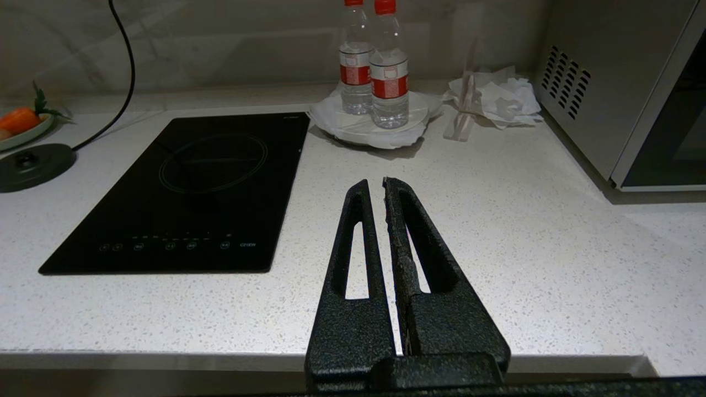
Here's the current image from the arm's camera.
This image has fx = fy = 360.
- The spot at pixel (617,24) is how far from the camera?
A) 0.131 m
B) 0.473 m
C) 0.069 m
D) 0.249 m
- B
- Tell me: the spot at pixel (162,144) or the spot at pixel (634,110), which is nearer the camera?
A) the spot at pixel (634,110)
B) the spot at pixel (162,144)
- A
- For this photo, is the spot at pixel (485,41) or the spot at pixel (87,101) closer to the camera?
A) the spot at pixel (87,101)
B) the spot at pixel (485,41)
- B
